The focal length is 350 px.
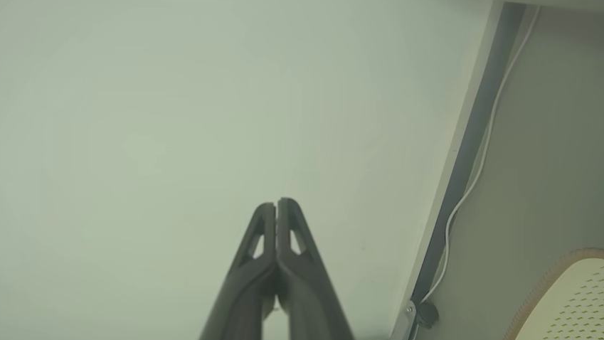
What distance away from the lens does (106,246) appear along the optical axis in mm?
744

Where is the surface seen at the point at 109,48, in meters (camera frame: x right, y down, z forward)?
(-0.324, -0.206, 0.561)

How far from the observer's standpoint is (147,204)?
2.348 ft

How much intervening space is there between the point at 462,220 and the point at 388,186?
207mm

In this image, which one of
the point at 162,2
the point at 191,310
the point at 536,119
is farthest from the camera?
the point at 191,310

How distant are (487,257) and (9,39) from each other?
0.987 m

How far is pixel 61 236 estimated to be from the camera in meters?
0.709

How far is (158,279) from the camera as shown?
0.817 meters

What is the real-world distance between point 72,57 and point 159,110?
16.1 cm

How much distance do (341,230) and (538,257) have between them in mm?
389

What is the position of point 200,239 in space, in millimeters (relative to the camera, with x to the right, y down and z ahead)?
(-237, 159, 786)

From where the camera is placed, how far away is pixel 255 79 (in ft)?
2.099

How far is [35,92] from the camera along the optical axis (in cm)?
56.7

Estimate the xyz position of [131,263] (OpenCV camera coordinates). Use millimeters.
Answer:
(-399, 218, 779)

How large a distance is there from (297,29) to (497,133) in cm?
46.1

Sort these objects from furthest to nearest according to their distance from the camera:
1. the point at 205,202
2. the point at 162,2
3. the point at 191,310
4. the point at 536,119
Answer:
the point at 191,310 > the point at 205,202 > the point at 536,119 > the point at 162,2

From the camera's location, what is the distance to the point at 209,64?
0.610m

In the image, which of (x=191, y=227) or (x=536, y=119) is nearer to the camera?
(x=536, y=119)

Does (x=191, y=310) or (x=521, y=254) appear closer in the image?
(x=521, y=254)

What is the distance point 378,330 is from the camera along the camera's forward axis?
1072mm

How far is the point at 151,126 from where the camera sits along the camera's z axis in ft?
2.099

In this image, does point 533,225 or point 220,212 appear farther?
point 220,212

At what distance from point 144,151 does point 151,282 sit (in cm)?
35.2
